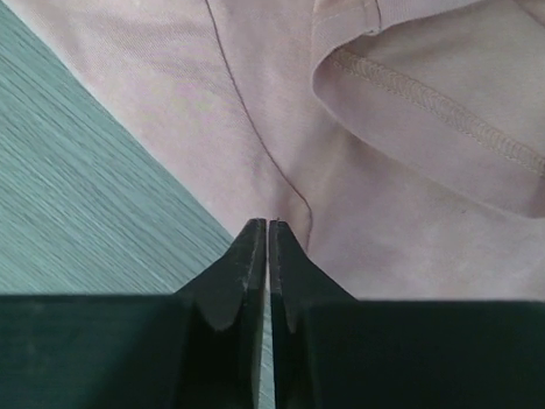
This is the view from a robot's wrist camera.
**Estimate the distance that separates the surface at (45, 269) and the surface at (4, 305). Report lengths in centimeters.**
~20.3 cm.

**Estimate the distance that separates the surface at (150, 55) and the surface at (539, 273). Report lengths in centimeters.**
~16.3 cm.

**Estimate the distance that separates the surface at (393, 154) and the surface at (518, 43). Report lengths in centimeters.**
~5.3 cm.

